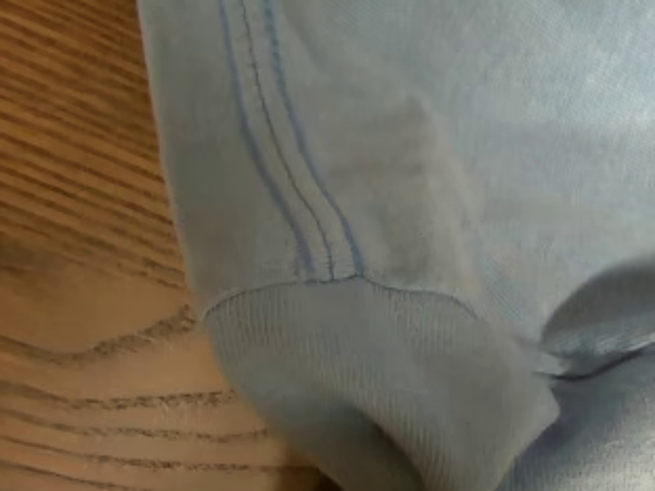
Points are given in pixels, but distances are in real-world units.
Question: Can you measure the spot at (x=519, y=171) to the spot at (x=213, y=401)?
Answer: It's about 8.5 cm.

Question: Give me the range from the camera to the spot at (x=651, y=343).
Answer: I'd say 14.3 cm.

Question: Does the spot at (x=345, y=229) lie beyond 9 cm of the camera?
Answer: Yes.

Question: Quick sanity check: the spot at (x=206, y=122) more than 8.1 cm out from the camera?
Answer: Yes.

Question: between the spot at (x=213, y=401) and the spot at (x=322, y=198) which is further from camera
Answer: The spot at (x=213, y=401) is farther.

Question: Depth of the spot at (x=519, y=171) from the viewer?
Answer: It's 13.7 cm away.

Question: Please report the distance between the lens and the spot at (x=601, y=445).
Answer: I'd estimate 14.3 cm.

